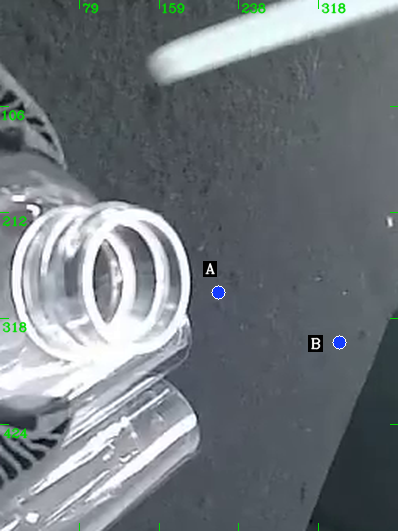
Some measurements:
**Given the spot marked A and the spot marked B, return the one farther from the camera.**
the spot marked B

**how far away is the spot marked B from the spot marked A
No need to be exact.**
about 114 mm

